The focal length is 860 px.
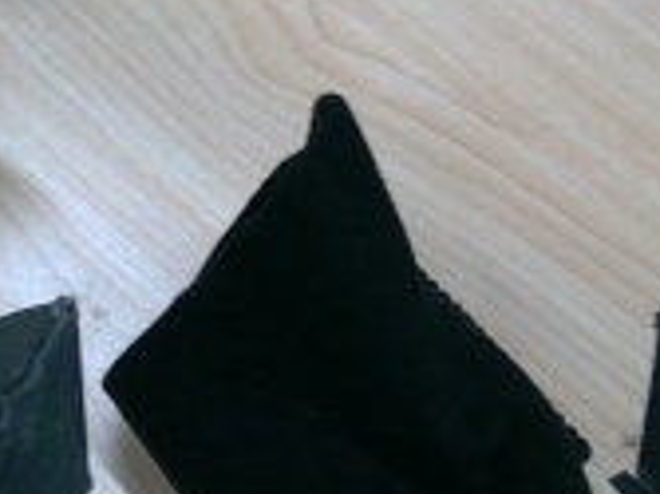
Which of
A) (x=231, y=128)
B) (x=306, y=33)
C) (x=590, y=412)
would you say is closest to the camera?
(x=590, y=412)

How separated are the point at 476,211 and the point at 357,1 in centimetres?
8.3

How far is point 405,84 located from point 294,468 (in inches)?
5.34

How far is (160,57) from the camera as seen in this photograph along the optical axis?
0.252 m

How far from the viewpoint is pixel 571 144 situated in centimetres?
25.6

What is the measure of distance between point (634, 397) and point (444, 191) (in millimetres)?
73

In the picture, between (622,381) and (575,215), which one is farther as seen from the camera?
(575,215)

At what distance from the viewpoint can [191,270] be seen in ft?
0.706

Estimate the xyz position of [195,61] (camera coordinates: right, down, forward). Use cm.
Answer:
(-3.9, -5.4, 25.3)

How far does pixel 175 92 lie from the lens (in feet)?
0.805

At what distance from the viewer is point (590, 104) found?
266mm

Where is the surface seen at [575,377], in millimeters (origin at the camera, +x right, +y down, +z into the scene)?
(61, 33, 215)

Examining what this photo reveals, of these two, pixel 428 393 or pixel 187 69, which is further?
pixel 187 69

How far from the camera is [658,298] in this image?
0.231 meters

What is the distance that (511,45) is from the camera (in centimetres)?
27.5

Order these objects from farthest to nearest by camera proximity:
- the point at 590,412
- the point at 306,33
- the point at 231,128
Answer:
the point at 306,33 > the point at 231,128 > the point at 590,412

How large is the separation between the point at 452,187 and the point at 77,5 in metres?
0.124

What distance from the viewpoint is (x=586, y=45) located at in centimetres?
28.0

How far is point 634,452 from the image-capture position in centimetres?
20.7

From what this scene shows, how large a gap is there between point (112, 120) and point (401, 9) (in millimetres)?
99

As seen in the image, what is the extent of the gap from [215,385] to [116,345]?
0.144ft

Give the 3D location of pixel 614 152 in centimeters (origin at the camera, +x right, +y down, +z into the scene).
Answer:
(8.3, -2.7, 25.7)

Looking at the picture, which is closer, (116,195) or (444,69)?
(116,195)
